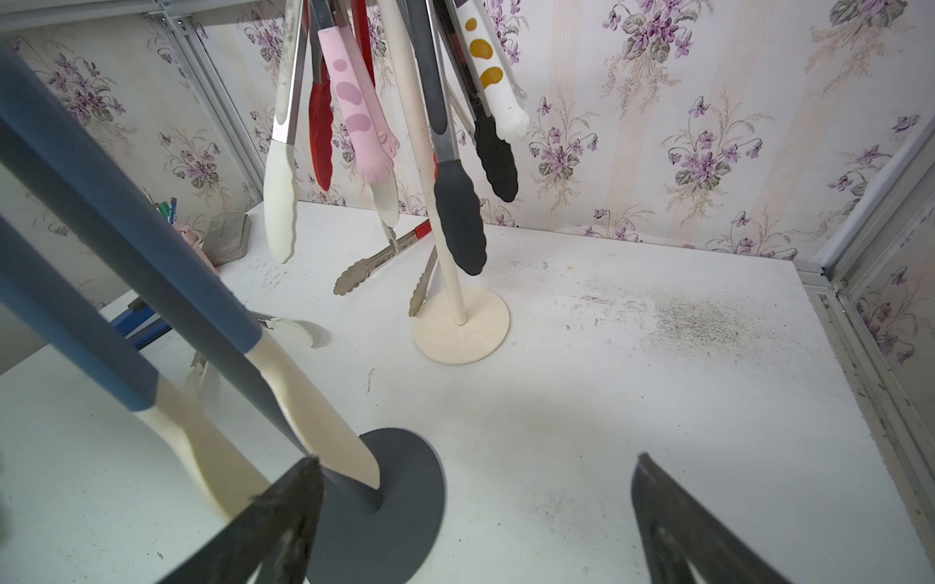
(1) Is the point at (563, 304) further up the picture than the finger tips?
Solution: Yes.
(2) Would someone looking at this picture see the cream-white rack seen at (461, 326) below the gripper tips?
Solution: No.
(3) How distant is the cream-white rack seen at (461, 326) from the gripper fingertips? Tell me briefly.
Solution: approx 369 millimetres
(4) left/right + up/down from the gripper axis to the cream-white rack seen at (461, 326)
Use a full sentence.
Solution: The gripper should go 16 millimetres to the left and 161 millimetres down.
